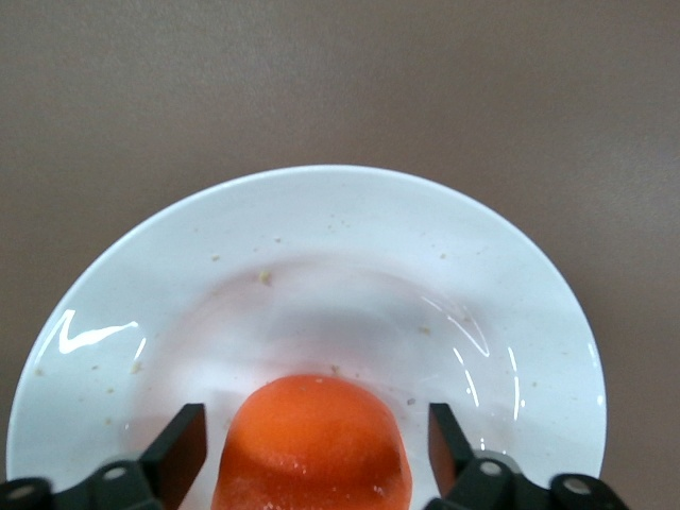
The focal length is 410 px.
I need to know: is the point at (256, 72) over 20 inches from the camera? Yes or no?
No
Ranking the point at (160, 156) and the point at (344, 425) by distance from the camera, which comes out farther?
The point at (160, 156)
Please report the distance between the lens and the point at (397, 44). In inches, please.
Approx. 6.6 inches
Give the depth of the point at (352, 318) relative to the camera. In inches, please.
Approx. 6.8 inches
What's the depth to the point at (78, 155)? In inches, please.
Approx. 6.3 inches
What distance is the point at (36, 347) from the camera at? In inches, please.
Approx. 5.7 inches
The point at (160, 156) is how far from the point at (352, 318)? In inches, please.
Approx. 4.0 inches
